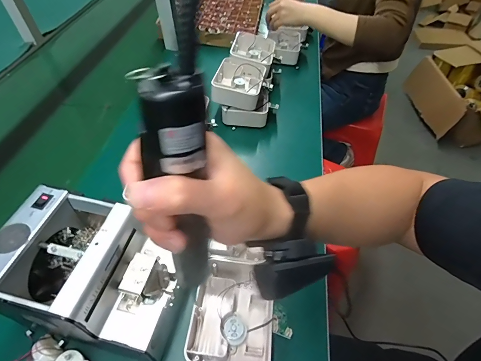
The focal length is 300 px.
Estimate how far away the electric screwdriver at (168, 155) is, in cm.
21.2
